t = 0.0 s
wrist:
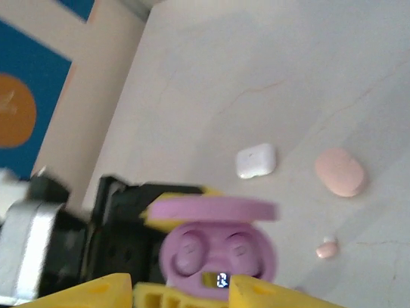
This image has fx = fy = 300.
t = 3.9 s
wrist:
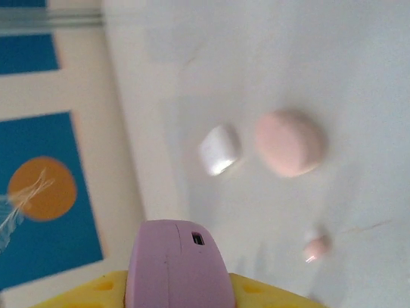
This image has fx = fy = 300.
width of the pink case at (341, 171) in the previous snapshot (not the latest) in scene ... 4.2 centimeters
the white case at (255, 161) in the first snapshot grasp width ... 5.7 centimeters
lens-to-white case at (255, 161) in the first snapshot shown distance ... 41.2 centimeters
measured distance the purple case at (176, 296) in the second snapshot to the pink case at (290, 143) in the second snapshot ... 17.5 centimeters
